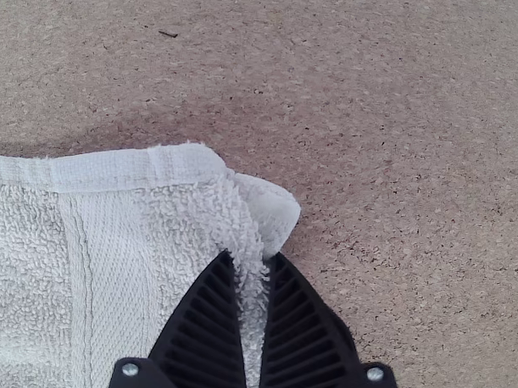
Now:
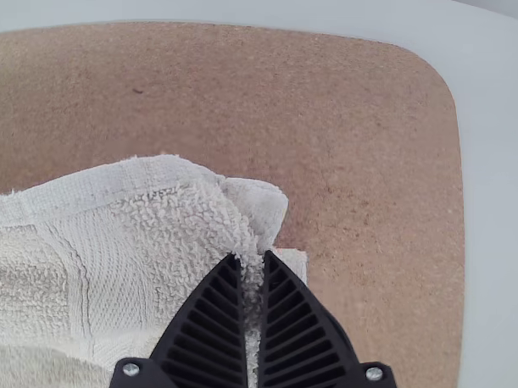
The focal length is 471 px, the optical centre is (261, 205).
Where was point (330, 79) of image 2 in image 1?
[484, 24]
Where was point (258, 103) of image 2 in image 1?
[388, 60]
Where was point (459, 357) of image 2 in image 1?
out of view
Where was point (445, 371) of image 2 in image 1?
out of view
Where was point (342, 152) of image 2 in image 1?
[513, 148]
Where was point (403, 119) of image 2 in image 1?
out of view
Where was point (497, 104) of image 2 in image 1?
out of view
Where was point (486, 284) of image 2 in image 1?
out of view
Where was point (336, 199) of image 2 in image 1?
[508, 225]
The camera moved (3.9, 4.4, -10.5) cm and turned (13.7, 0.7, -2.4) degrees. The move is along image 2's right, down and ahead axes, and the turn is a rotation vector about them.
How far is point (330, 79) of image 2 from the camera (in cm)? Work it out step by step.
In image 1: (484, 24)
Lens distortion: too large to triangulate
Estimated depth ~ 24.9 cm
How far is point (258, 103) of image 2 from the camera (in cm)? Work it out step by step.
In image 1: (388, 60)
Lens distortion: too large to triangulate
Estimated depth ~ 24.2 cm
